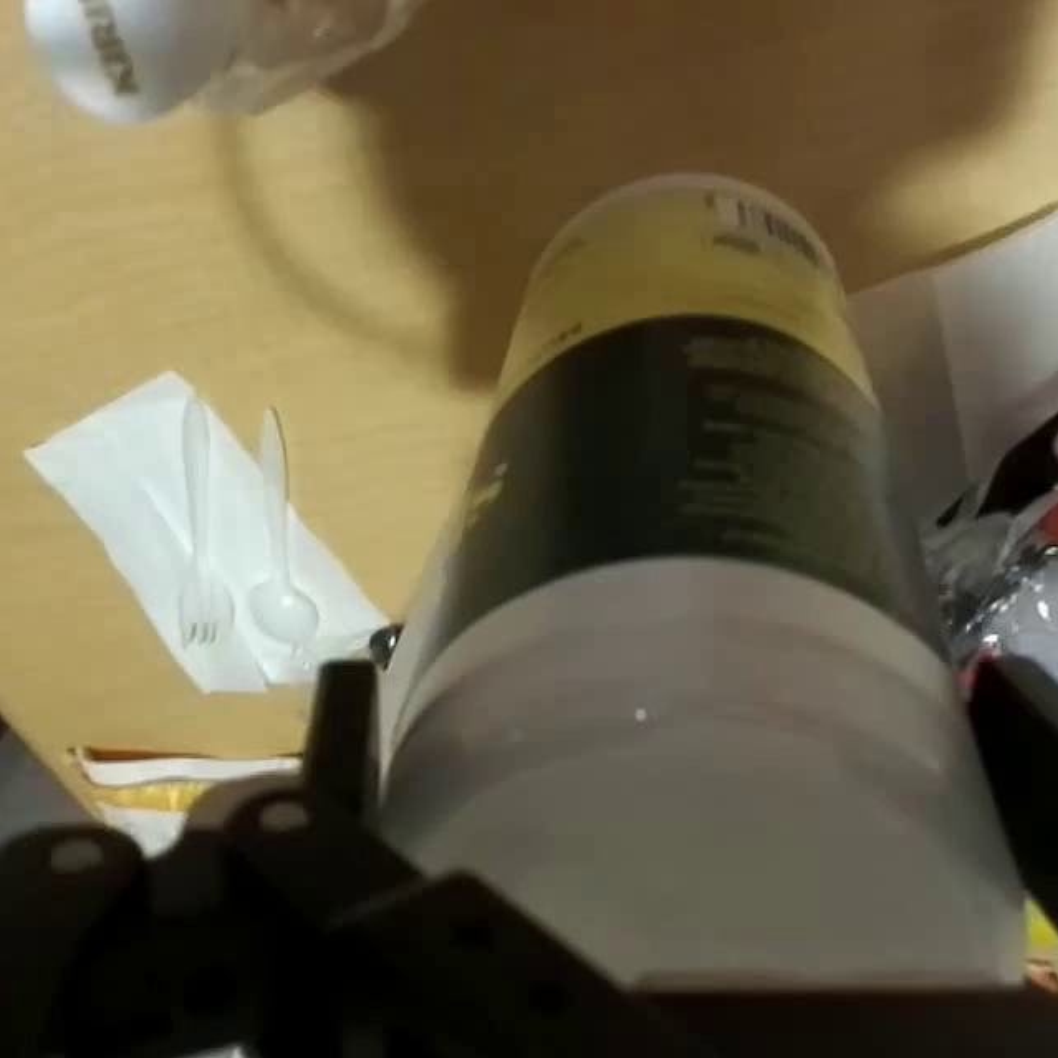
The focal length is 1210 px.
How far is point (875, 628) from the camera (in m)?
0.15
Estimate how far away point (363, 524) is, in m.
0.54
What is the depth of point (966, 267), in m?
0.40
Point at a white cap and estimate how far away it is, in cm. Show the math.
Location: (136, 52)
Edges: (45, 61), (229, 61)
Apparent size = 229 - 45 = 184 px
Real size ~ 3.0 cm
Depth = focal length * real size / apparent size = 1210 * 3.0 / 184 = 19.7 cm
